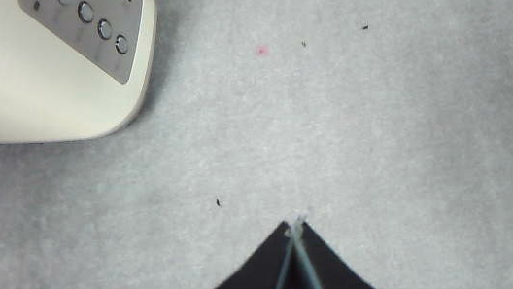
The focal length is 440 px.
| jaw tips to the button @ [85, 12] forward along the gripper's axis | 18 centimetres |
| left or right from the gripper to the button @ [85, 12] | Left |
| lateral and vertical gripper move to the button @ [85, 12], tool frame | 14 centimetres to the left, 5 centimetres up |
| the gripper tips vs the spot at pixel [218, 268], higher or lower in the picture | Higher |
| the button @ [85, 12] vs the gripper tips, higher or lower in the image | Higher |
